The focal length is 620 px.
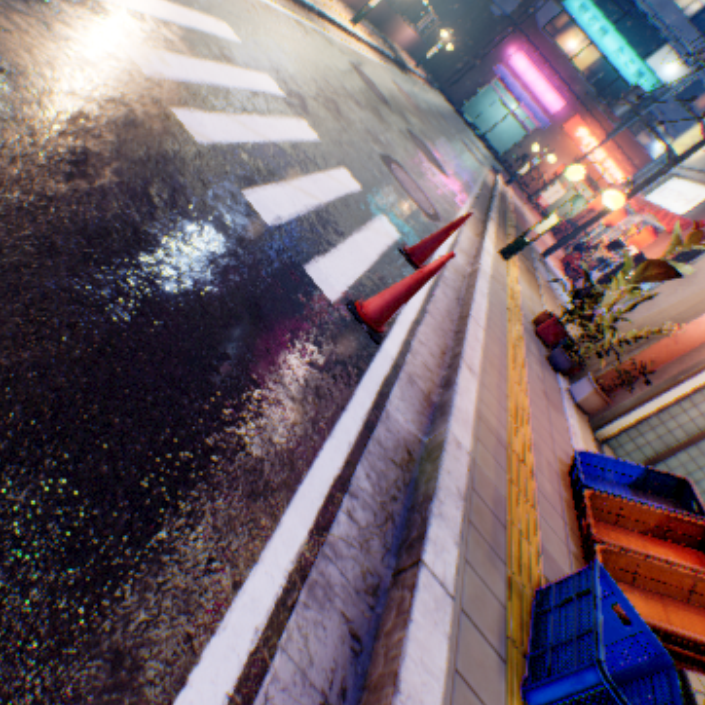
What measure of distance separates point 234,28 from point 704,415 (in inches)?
288

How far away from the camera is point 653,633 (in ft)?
12.2

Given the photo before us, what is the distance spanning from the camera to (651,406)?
25.6ft

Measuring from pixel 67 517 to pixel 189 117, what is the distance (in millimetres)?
3445

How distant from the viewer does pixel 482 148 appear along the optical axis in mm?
36004

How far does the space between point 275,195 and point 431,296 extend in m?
2.49

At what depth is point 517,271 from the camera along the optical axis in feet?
39.2

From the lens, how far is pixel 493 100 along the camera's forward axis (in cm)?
4316

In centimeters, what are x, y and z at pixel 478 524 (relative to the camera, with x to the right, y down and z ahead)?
(69, 95, 377)

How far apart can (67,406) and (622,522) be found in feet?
15.0

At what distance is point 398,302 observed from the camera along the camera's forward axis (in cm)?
474

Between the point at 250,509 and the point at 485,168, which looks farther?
the point at 485,168

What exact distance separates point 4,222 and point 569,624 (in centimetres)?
319

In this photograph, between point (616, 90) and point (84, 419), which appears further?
point (616, 90)

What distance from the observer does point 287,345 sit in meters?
3.64

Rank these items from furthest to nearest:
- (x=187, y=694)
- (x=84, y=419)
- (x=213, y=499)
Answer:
(x=213, y=499), (x=84, y=419), (x=187, y=694)

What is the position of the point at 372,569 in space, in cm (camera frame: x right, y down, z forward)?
(8, 98, 304)

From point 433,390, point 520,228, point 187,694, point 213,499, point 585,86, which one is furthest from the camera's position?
point 585,86

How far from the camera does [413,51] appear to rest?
34567 millimetres

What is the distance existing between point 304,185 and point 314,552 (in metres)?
3.78

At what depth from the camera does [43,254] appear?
7.95 feet

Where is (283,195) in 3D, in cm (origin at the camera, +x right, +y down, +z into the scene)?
(-59, -133, 507)

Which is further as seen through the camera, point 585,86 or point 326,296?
point 585,86
